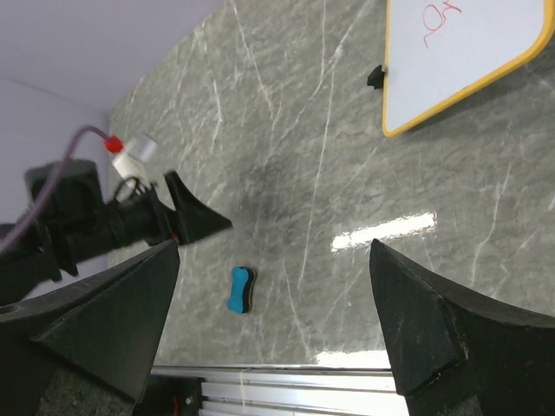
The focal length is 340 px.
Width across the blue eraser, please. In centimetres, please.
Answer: roughly 3.4 cm
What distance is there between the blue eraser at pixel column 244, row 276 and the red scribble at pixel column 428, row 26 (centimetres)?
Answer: roughly 41.1 cm
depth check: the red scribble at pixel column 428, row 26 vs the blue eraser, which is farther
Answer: the blue eraser
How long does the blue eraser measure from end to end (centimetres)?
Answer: roughly 7.3 cm
